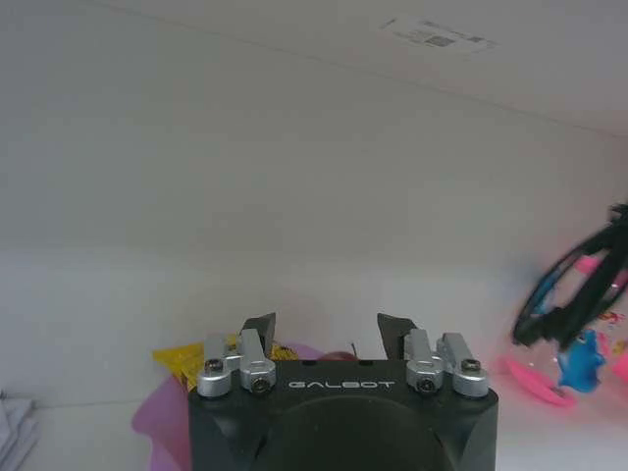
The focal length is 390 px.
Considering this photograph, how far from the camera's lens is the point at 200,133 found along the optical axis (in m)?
0.347

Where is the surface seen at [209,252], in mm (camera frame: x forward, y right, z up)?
(378, -98, -14)

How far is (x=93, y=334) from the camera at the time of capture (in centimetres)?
35.9

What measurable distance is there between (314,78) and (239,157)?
4.12 inches

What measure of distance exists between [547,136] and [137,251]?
496mm

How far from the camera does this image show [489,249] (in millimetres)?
486

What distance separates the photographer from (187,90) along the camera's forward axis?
33.5 centimetres

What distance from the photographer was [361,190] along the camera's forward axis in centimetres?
41.2

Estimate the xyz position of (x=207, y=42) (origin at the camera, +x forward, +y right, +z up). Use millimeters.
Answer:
(330, -88, 170)

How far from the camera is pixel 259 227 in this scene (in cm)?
38.8

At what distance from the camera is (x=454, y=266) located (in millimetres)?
474

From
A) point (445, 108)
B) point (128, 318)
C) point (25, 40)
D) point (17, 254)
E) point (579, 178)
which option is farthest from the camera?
point (579, 178)

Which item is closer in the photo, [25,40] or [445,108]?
[25,40]

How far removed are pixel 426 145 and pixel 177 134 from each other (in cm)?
26.2

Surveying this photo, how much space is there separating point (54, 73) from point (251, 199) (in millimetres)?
188

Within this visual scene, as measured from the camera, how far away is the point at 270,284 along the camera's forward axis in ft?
1.329

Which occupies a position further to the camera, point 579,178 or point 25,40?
point 579,178

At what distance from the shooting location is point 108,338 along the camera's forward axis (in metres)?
0.364

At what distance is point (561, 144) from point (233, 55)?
0.423 meters

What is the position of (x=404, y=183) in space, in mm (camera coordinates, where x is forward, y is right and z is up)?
(427, 106, 61)

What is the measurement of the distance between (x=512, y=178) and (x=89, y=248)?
476 millimetres

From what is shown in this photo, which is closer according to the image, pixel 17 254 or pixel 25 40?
pixel 25 40

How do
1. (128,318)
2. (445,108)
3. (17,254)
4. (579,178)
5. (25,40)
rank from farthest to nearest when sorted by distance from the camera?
(579,178) → (445,108) → (128,318) → (17,254) → (25,40)
